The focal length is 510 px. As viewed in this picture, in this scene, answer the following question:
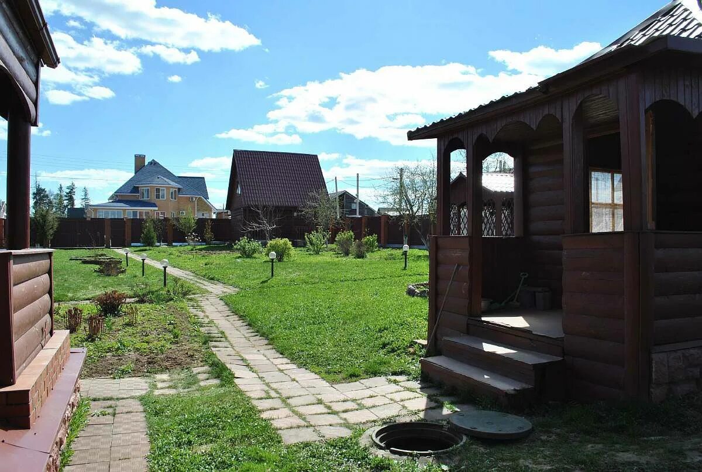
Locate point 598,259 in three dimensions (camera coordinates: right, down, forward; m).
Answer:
(2.03, 0.19, 4.22)

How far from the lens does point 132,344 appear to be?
6.73 m

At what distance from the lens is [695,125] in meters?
5.77

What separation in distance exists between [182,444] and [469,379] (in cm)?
250

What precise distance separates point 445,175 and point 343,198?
3720cm

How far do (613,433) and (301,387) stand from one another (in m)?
2.78

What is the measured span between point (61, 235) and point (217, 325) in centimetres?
2581

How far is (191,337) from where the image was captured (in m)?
7.36

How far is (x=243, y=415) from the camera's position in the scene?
163 inches

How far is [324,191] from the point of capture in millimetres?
31438

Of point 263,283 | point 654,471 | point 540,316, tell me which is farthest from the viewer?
point 263,283

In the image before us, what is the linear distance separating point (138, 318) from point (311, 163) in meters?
27.0

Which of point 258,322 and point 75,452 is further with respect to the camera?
point 258,322

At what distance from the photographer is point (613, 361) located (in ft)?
13.3

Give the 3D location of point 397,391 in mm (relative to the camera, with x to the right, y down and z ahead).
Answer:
(444, 1484, 4906)

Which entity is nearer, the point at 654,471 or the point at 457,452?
the point at 654,471

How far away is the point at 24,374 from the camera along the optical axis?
3.10m

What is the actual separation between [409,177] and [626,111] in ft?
70.9

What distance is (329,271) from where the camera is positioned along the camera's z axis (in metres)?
14.4

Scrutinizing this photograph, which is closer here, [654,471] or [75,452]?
[654,471]

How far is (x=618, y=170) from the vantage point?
22.2 ft

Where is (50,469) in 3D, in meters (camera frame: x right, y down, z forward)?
(-1.63, 1.27, 2.79)

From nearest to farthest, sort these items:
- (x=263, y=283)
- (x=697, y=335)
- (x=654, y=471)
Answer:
(x=654, y=471), (x=697, y=335), (x=263, y=283)
